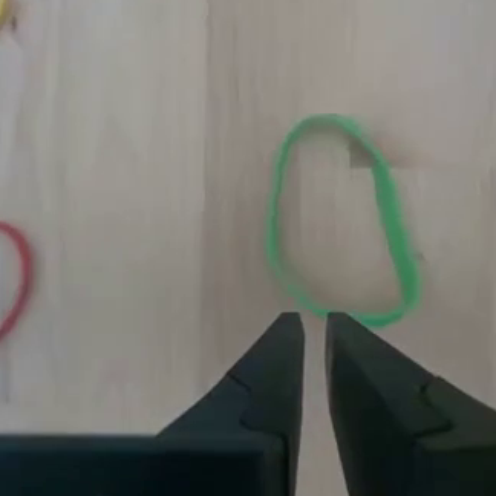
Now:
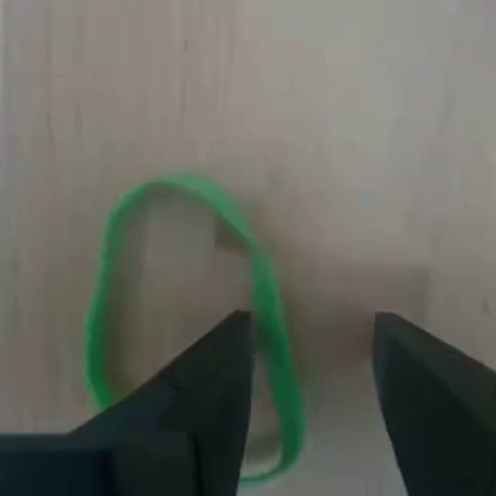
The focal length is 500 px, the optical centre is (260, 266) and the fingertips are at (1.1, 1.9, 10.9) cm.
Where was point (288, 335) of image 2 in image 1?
[404, 224]
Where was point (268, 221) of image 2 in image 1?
[386, 144]
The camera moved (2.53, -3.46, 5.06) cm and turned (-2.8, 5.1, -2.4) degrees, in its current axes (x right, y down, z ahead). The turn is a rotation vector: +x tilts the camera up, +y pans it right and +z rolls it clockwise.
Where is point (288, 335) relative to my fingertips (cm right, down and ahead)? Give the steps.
In image 1: (404, 224)
Lens distortion: small
With the camera's turn undone = (404, 224) rotated by (2.8, -5.1, 2.4) degrees = (360, 205)
Shift in y = 205 - 335 = -130 px
Pixels from centre = 205 - 266 = -61 px
Depth = (focal length × move down - pixels from centre × move ahead) / shift = (500 × (-3.46) - (-61) × 5.06) / (-130) = (-1730 - (-308.66)) / (-130) = -1421.34 / (-130) = 10.9 cm
Right of the camera = (x - centre x) × depth / focal length = (288 - 260) × 10.9 / 500 = 0.6 cm
Down from the camera = (y - centre y) × depth / focal length = (335 - 266) × 10.9 / 500 = 1.5 cm
Offset = (right, down, depth) - fingertips = (0.6, 1.5, 10.9) - (1.1, 1.9, 10.9) = (-0.5, -0.4, 0.0) cm
Would the fingertips close on that exact spot? yes
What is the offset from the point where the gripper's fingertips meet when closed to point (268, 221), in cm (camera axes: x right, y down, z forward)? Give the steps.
In image 1: (386, 144)
Lens distortion: small
With the camera's turn undone = (386, 144) rotated by (2.8, -5.1, 2.4) degrees = (346, 125)
Shift in y = 125 - 221 = -96 px
Pixels from centre = 125 - 266 = -141 px
Depth = (focal length × move down - pixels from centre × move ahead) / shift = (500 × (-3.46) - (-141) × 5.06) / (-96) = (-1730 - (-713.46)) / (-96) = -1016.54 / (-96) = 10.6 cm
Right of the camera = (x - centre x) × depth / focal length = (268 - 260) × 10.6 / 500 = 0.2 cm
Down from the camera = (y - centre y) × depth / focal length = (221 - 266) × 10.6 / 500 = -1.0 cm
Offset = (right, down, depth) - fingertips = (0.2, -1.0, 10.6) - (1.1, 1.9, 10.9) = (-0.9, -2.9, -0.3) cm
Would the fingertips close on that exact spot? no
